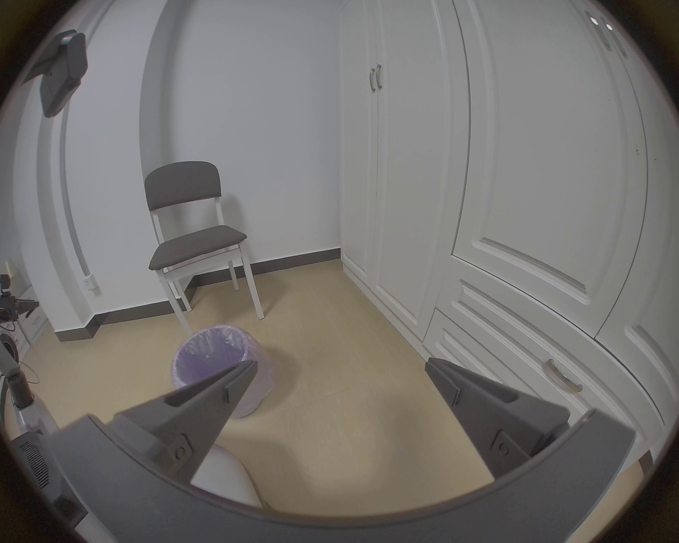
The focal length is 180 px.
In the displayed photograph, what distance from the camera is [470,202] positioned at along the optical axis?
0.369 meters

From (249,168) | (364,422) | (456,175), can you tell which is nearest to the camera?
(456,175)

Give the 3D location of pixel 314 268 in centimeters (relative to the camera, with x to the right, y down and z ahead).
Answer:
(-18.4, -2.9, 135.8)

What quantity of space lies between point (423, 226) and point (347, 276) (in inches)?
30.12

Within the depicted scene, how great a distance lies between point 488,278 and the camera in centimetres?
35.7

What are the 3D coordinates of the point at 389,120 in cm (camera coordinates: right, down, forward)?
(18.3, -54.7, 52.9)

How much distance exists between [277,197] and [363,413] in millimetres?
1224

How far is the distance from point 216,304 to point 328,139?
126.4cm

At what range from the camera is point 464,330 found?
1.461 feet

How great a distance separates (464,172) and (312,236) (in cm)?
110.0

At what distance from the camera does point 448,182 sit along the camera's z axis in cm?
41.0

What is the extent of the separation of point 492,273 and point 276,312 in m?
0.921

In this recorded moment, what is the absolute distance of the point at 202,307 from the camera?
933 millimetres

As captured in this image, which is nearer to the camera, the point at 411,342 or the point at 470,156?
the point at 470,156

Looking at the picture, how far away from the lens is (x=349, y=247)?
3.603ft

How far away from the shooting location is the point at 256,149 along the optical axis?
0.931m

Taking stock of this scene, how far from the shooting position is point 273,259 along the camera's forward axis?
129.3cm

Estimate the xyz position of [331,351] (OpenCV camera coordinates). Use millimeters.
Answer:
(-32, 324, 715)

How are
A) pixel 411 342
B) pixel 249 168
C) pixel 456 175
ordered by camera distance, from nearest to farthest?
1. pixel 456 175
2. pixel 411 342
3. pixel 249 168

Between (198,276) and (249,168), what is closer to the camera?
(249,168)

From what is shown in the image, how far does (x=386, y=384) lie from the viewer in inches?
22.75

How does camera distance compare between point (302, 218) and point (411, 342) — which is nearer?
point (411, 342)

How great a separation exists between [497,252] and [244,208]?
126.5cm
